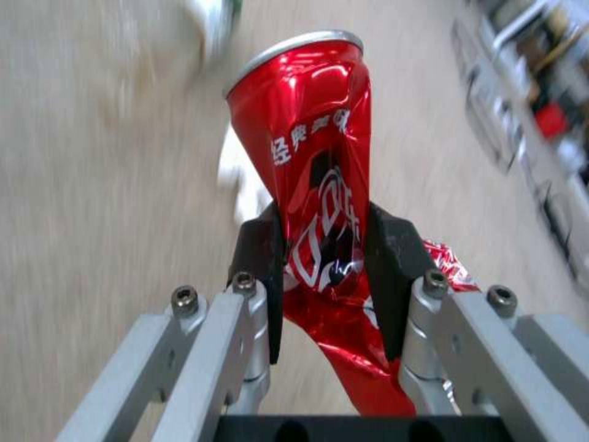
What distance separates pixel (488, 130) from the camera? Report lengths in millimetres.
Approx. 1176 millimetres
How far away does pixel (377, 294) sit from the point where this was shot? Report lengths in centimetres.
Approx. 10.7 centimetres
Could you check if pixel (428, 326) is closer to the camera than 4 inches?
Yes
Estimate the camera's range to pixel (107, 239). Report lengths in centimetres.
Approx. 20.1 centimetres
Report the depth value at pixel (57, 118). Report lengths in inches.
Approx. 8.1 inches
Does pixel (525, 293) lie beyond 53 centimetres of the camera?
Yes
